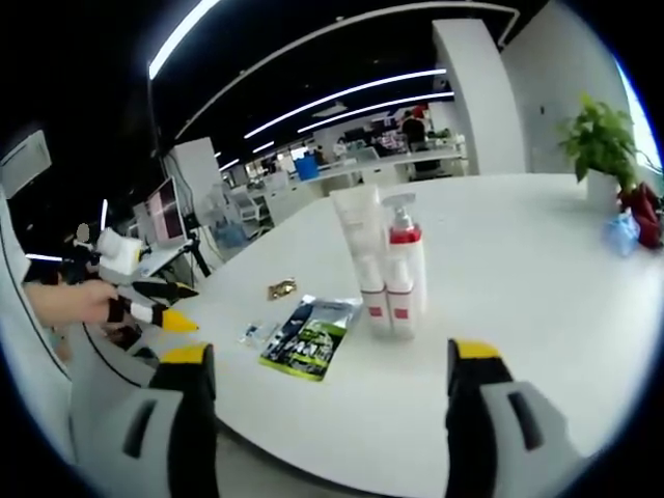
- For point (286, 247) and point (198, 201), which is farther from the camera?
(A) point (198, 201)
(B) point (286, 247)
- A
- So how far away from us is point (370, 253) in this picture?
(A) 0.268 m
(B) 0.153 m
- A
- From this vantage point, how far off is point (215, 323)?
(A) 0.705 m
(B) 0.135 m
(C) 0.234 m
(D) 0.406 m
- D
